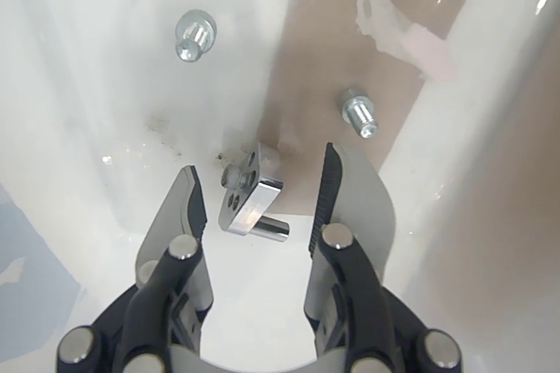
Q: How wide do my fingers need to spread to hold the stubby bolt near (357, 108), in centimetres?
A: Close to 1 centimetre.
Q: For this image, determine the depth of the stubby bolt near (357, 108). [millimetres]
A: Estimated at 122 millimetres.
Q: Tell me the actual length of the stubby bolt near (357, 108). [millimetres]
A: I'd say 20 millimetres.
